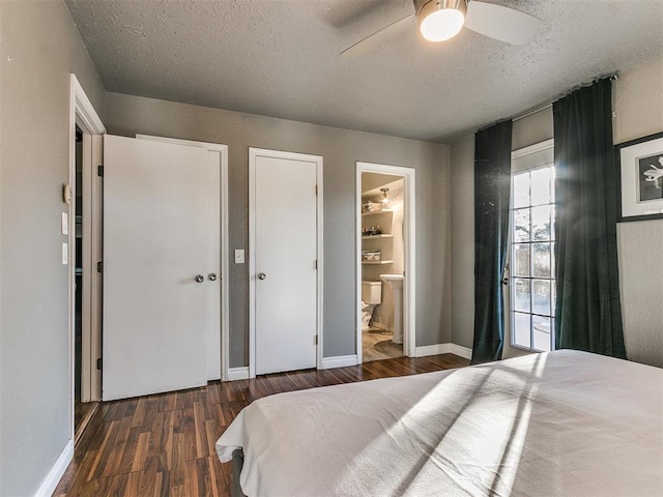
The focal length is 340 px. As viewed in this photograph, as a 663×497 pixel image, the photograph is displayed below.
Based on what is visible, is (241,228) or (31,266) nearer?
(31,266)

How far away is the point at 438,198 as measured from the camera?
3.93 m

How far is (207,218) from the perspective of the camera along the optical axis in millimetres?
2947

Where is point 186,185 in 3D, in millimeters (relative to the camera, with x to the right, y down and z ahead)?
(-1192, -517, 2812)

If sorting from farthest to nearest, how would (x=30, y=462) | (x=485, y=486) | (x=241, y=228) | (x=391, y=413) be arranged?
(x=241, y=228), (x=30, y=462), (x=391, y=413), (x=485, y=486)

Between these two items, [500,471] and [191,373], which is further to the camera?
[191,373]

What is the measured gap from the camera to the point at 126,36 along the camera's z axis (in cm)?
204

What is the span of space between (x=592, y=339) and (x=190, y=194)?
327 centimetres

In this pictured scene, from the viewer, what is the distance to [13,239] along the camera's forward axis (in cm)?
127

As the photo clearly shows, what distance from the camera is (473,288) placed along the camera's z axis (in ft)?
11.9

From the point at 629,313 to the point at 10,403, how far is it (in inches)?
133

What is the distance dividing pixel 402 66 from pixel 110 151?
2.23 m

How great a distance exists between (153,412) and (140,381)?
0.36 m

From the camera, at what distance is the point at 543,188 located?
3008 millimetres

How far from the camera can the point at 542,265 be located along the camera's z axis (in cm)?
302

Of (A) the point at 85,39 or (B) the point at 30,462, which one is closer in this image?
(B) the point at 30,462

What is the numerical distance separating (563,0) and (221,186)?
8.56 ft

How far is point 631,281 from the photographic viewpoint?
2.31 metres

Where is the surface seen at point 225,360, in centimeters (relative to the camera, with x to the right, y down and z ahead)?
(-93, 99, 299)

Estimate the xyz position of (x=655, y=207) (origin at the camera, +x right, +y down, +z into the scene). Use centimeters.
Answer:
(208, -26, 219)

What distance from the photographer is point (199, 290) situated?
283 cm

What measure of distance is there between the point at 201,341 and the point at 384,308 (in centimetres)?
315

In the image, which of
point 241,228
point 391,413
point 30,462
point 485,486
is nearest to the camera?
point 485,486
